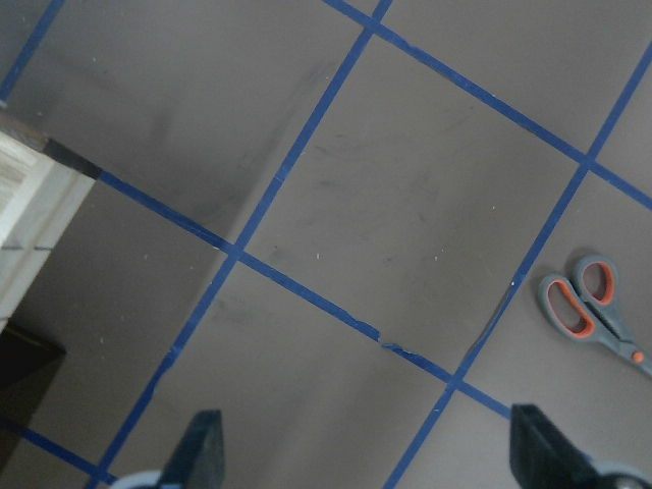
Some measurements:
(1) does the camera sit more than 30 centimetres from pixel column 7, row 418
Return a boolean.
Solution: true
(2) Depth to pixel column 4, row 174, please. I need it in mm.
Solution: 302 millimetres
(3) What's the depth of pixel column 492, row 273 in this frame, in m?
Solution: 0.440 metres
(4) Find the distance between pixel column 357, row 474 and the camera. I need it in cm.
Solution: 44.3 centimetres
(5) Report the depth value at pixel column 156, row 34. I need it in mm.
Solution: 412 millimetres
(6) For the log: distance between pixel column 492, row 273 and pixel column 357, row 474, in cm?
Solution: 22.7 centimetres
